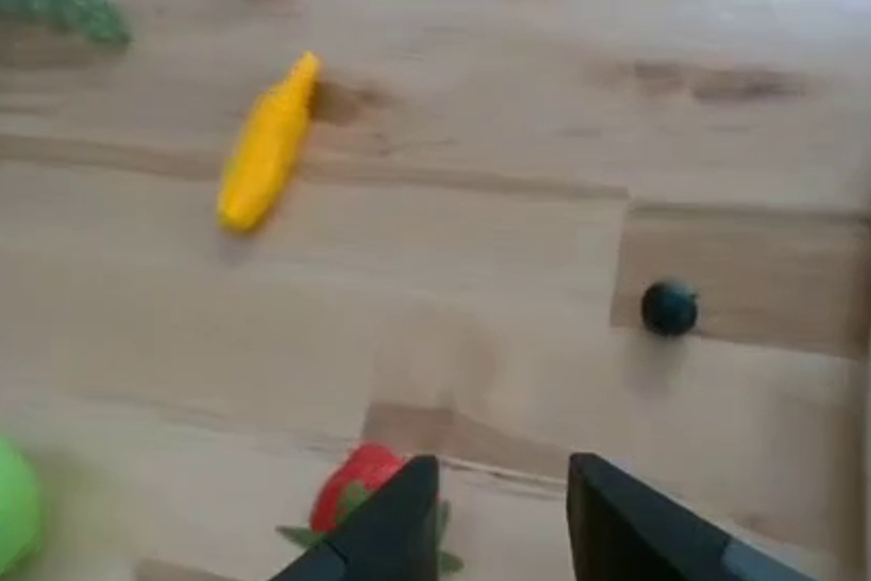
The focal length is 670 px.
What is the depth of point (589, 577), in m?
0.09
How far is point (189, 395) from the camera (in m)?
0.20
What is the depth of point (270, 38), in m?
0.24
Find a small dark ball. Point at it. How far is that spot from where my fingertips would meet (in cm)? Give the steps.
Where the fingertips would meet: pixel (514, 481), depth ≈ 10.9 cm
Small dark ball: pixel (668, 299), depth ≈ 17.7 cm
Ahead = object depth - fingertip depth = 17.7 - 10.9 = 6.8 cm
Right of the fingertips ≈ 4.7 cm
Down from the fingertips ≈ -3.6 cm
Distance = √(ahead² + right² + down²) = √(6.8² + 4.7² + (-3.6)²) = 9.0 cm
